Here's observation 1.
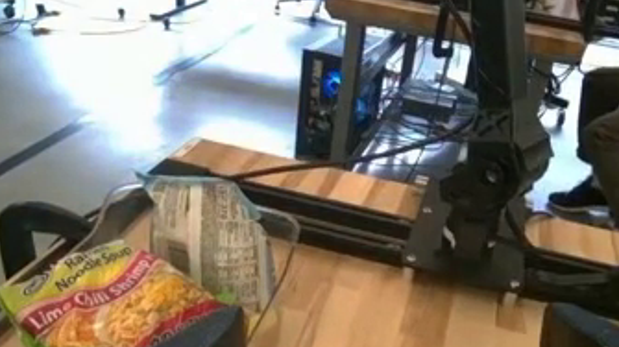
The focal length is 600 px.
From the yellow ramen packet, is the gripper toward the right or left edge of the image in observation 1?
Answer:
Right
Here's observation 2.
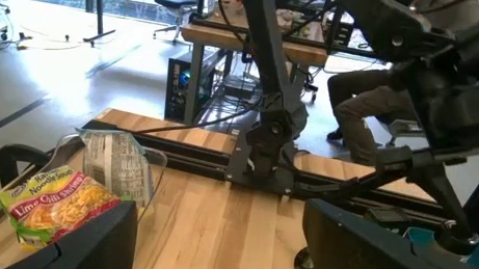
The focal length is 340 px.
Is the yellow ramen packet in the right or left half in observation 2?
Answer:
Left
